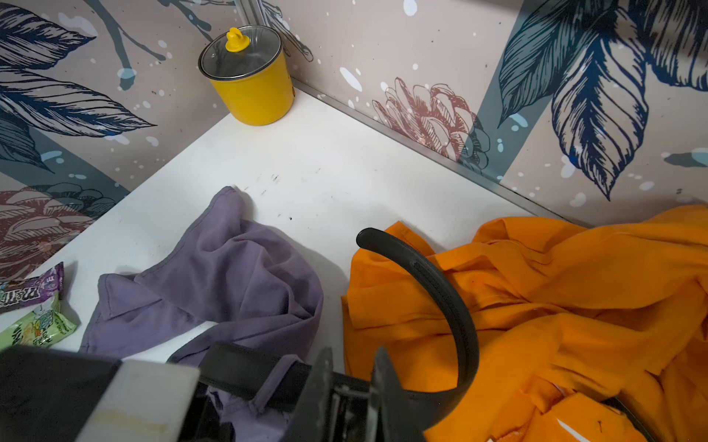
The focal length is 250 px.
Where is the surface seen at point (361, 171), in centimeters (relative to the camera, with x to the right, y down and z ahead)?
(1.9, -8.7, 49.7)

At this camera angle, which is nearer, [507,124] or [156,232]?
[507,124]

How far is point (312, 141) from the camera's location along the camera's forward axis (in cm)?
54.4

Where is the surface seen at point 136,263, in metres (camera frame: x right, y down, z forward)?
(-0.390, 0.077, 0.448)

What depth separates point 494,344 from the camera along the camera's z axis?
0.280 metres

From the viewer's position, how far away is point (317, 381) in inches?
2.95

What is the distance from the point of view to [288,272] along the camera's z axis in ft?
1.173

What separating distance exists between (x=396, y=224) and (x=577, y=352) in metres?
0.268

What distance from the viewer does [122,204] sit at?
0.511 metres

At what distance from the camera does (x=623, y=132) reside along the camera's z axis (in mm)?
317

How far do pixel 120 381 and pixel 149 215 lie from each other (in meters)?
0.550

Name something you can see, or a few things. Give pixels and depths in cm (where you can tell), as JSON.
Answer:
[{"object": "cylindrical yellow pot", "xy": [252, 87], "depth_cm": 49.0}, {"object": "white tabletop", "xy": [345, 165], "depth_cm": 50.7}, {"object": "soft purple garment", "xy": [238, 275], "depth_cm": 37.7}, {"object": "belt", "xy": [440, 291]}, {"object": "orange trousers", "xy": [555, 305], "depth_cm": 30.0}]

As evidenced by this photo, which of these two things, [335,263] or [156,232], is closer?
[335,263]

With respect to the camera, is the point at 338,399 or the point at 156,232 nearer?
the point at 338,399

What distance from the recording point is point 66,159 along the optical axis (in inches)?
18.59

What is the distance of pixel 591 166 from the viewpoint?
0.366 metres

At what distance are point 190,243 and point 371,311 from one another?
33.4cm

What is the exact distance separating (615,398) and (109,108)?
877 mm
